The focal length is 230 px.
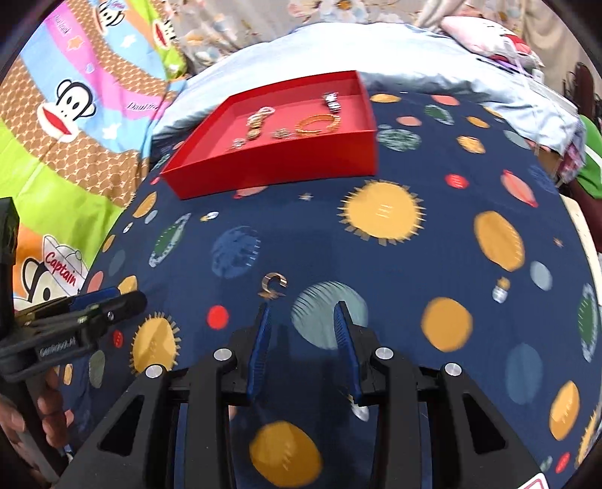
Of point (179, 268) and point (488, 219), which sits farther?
point (179, 268)

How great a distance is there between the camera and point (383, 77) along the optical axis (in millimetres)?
313

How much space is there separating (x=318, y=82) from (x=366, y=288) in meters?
0.351

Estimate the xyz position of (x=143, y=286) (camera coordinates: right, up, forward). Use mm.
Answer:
(-173, -36, 209)

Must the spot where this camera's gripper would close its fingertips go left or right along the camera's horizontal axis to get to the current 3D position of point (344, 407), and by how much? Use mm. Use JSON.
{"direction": "right", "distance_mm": 24}

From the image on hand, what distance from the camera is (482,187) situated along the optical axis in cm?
17.0

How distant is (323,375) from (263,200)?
166mm

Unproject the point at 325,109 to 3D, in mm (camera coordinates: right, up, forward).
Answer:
(36, 223, 311)

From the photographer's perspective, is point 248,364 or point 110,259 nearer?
point 248,364

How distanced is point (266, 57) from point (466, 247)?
841 millimetres

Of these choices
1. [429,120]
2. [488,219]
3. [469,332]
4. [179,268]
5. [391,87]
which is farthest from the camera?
[391,87]

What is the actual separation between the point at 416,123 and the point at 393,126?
0.037m

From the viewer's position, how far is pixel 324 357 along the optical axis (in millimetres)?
137

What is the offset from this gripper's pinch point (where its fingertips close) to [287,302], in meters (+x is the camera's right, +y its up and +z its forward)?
(-0.012, 0.002, 0.034)

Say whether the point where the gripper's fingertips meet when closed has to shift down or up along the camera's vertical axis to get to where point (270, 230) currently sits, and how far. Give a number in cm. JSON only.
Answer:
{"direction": "up", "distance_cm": 5.7}

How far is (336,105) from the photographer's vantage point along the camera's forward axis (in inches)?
11.51

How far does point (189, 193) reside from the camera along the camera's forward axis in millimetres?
255

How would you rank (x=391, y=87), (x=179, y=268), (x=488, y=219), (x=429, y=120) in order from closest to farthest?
(x=488, y=219) < (x=179, y=268) < (x=429, y=120) < (x=391, y=87)

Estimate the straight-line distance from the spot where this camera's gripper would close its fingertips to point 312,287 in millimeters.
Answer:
38

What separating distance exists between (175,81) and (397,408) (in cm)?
105.8

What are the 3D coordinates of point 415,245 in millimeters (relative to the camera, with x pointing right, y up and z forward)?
(84, 6, 160)

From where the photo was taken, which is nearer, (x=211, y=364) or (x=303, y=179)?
(x=211, y=364)

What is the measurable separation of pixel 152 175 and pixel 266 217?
325mm

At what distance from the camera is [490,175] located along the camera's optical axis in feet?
0.576

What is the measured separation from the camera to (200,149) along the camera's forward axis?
0.973 feet

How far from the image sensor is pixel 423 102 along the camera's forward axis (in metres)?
0.279

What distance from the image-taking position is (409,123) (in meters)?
0.247
